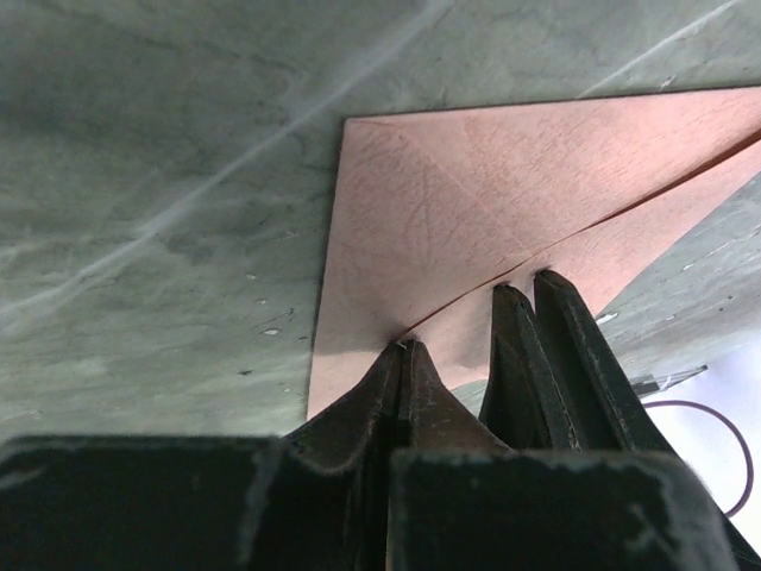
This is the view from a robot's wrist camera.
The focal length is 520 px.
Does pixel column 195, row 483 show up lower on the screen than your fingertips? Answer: Yes.
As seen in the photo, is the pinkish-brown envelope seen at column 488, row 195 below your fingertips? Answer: No.
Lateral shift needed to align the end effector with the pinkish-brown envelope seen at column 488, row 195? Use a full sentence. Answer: The TCP must translate sideways to align with the pinkish-brown envelope seen at column 488, row 195, by 0.018 m to the right.
